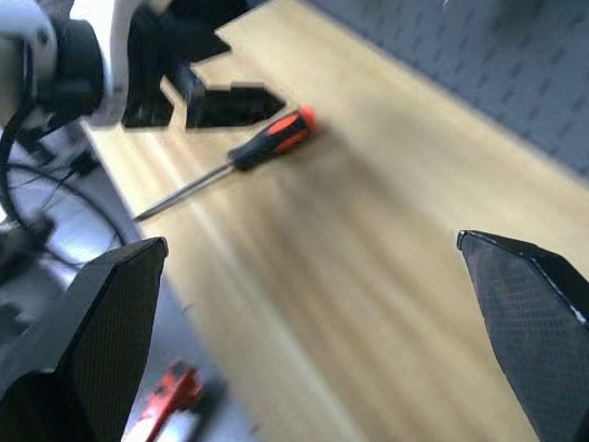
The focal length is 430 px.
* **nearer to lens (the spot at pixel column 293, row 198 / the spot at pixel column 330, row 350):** The spot at pixel column 330, row 350
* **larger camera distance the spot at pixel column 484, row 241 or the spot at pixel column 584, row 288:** The spot at pixel column 484, row 241
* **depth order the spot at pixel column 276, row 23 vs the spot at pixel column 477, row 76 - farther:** The spot at pixel column 276, row 23
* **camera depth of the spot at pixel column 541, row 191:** 315 mm
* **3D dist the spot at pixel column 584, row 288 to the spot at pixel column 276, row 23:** 481 mm
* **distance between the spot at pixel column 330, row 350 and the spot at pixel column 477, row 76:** 245 mm
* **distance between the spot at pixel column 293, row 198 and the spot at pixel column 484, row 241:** 255 mm
